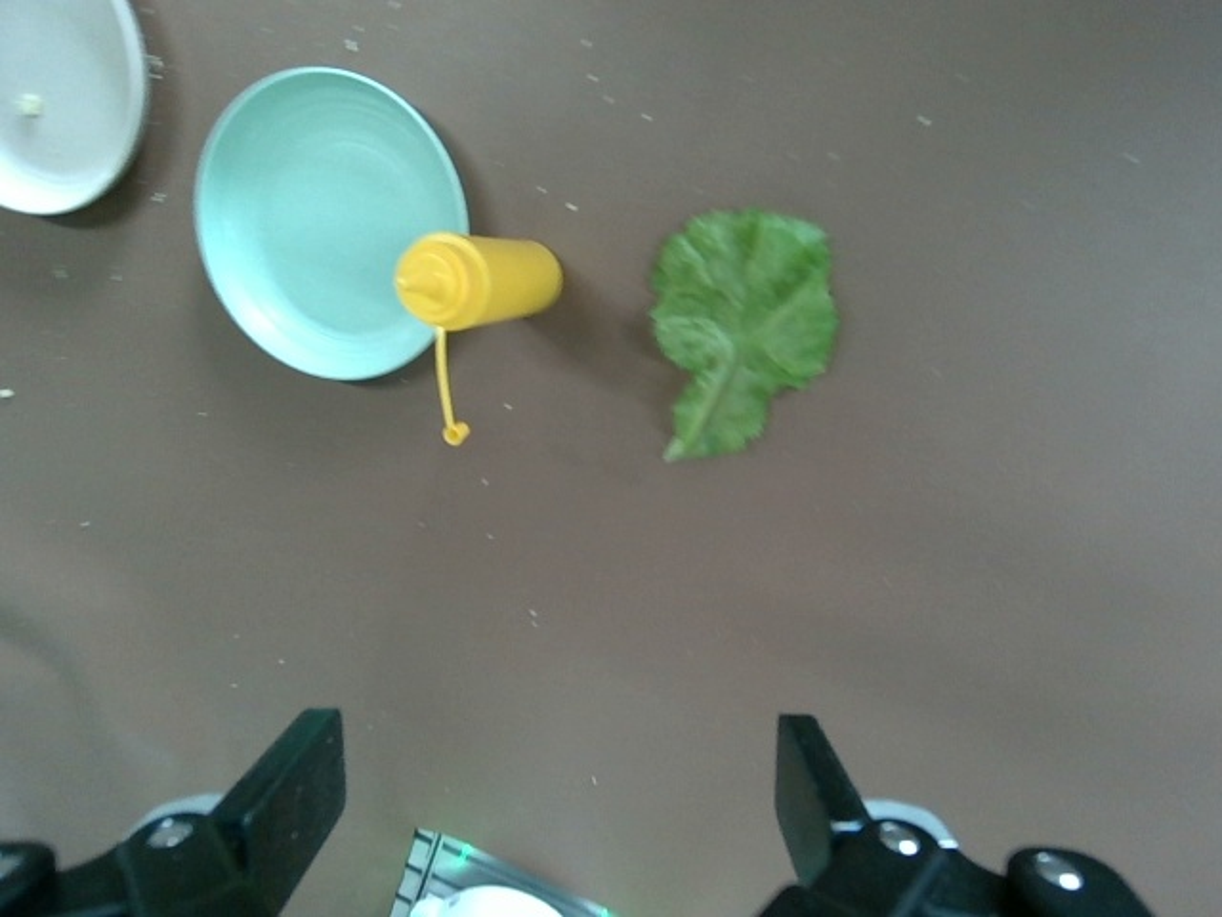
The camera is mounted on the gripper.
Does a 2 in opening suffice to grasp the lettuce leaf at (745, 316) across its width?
No.
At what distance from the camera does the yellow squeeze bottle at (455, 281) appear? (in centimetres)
Estimated at 34.9 cm.
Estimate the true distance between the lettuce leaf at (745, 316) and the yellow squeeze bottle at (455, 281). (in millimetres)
Around 195 mm.
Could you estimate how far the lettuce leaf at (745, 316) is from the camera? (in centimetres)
It's about 46.4 cm away.
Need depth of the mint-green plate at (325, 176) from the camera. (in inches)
Maybe 19.7 in.
